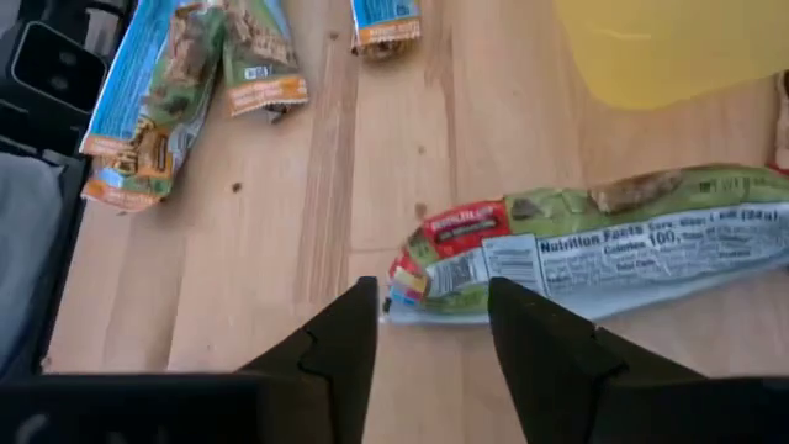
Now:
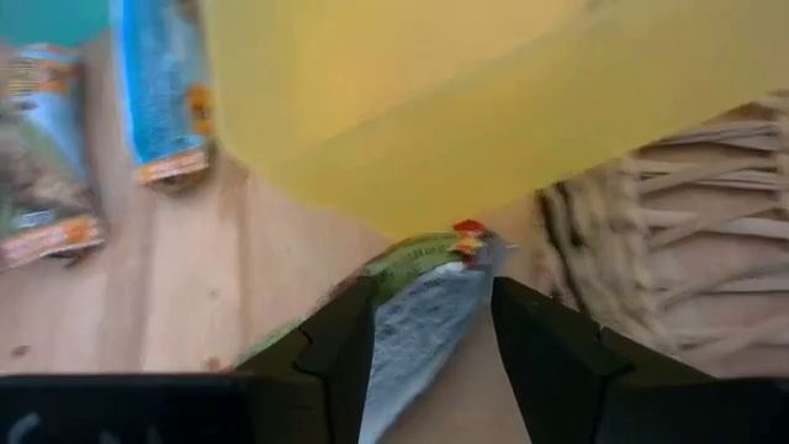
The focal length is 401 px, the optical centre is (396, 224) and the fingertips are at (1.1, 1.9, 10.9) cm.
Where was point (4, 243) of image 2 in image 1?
[232, 92]
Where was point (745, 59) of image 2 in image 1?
out of view
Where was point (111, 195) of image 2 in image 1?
[309, 63]
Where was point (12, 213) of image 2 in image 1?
[235, 67]
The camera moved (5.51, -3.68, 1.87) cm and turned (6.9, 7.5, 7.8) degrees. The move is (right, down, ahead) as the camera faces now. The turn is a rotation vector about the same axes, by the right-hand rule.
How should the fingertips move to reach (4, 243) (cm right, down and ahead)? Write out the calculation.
Same point in image 1: (232, 92)
Lens distortion: small
Corrected for the turn = (232, 92) rotated by (-6.9, -7.5, -7.8) degrees = (159, 164)
Parallax in x = 159 − 4 = 155 px
Pixels from centre = 159 − 396 = -237 px
Depth = (focal length × move right − pixels from centre × move ahead) ÷ parallax = (401 × 5.51 − (-237) × 1.87) ÷ 155 = (2209.51 − (-443.19)) ÷ 155 = 2652.7 ÷ 155 = 17.1 cm
Right of the camera ≈ -16.9 cm
Down from the camera ≈ 0.8 cm
From the fingertips = (right, down, depth) − fingertips = (-16.9, 0.8, 17.1) − (1.1, 1.9, 10.9) = (-18.0, -1.1, 6.2) cm
Between the fingers? no
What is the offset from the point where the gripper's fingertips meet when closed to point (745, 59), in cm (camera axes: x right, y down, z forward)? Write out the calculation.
Same point in image 1: out of view, so can't triangulate
Depth ≈ 9.5 cm
Right of the camera = (x − centre x) × depth ÷ focal length = (745 − 396) × 9.5 ÷ 401 = 8.3 cm
Down from the camera = (y − centre y) × depth ÷ focal length = (59 − 224) × 9.5 ÷ 401 = -3.9 cm
From the fingertips = (right, down, depth) − fingertips = (8.3, -3.9, 9.5) − (1.1, 1.9, 10.9) = (7.2, -5.8, -1.4) cm
Between the fingers? no
